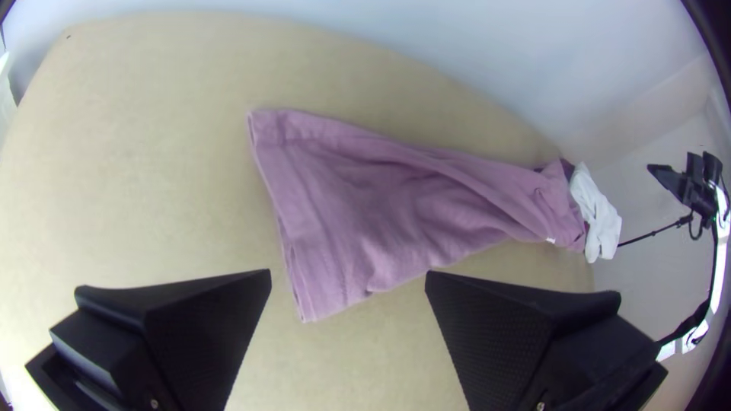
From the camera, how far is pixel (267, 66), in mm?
Around 218mm.
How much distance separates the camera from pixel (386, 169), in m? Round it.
0.23m.
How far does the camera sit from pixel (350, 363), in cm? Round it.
It's about 17cm away.
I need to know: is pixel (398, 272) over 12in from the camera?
no
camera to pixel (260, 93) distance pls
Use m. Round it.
Maybe 0.21m.
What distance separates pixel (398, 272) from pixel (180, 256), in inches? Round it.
That's roughly 6in.
